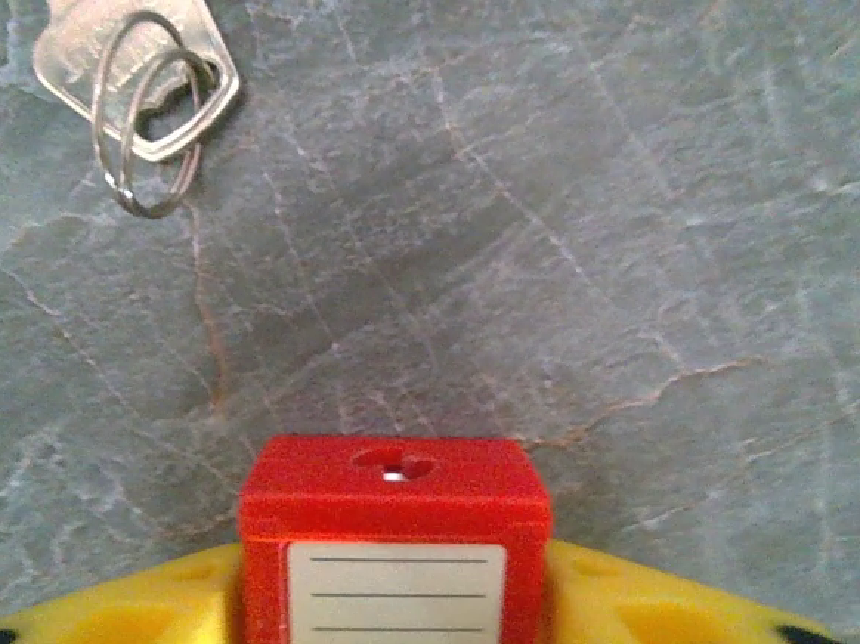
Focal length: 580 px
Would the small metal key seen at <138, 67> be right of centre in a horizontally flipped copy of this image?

yes

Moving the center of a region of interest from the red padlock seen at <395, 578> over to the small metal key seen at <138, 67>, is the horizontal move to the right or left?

left

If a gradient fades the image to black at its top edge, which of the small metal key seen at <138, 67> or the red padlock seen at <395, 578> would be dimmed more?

the small metal key

